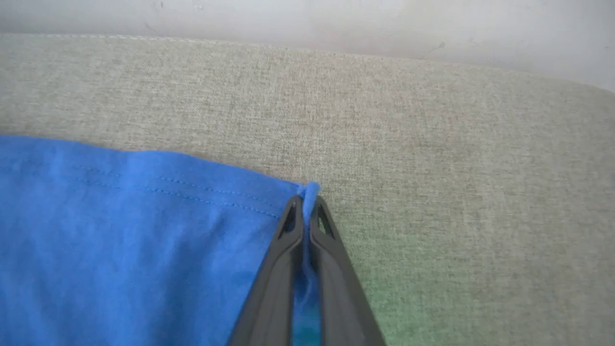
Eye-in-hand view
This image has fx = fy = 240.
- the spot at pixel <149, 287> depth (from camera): 108 mm
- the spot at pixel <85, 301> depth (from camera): 107 mm
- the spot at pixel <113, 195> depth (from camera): 120 mm
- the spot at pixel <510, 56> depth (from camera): 225 mm
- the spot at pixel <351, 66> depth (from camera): 148 mm
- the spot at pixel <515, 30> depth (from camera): 196 mm
